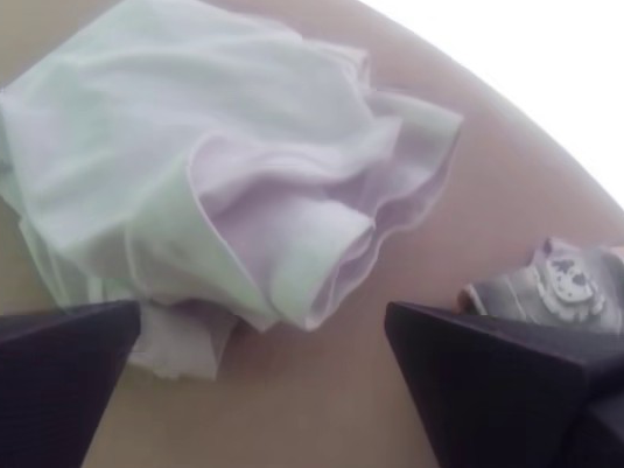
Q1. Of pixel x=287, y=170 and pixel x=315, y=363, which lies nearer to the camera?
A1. pixel x=287, y=170

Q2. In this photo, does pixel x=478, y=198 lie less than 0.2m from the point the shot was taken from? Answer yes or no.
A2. no

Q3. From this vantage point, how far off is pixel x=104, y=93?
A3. 0.216m

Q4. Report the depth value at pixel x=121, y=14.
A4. 0.257m

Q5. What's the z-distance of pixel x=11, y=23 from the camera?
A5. 0.290m

